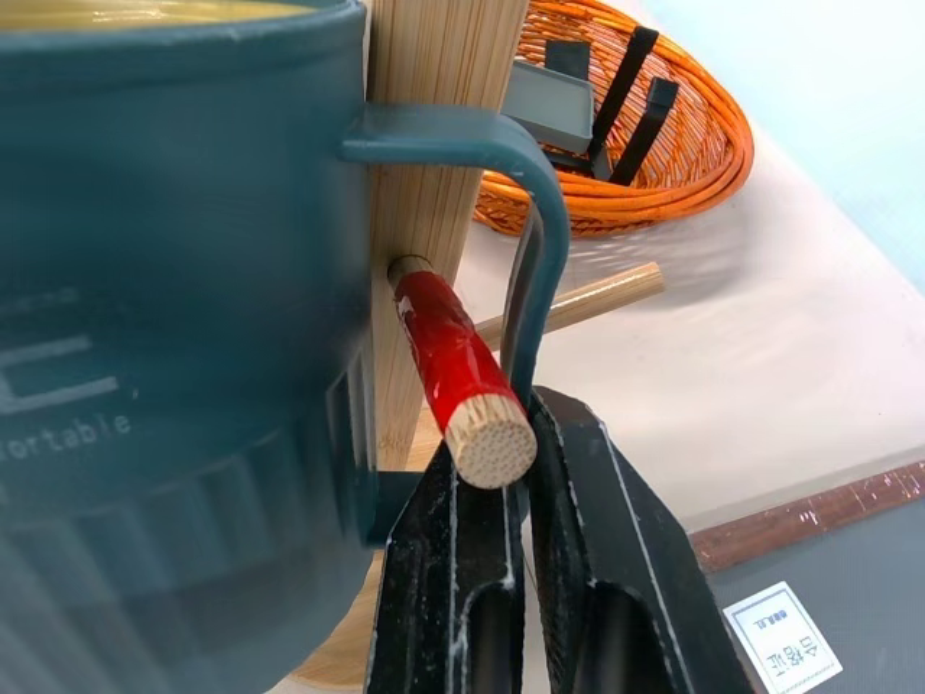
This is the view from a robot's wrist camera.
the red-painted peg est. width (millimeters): 10
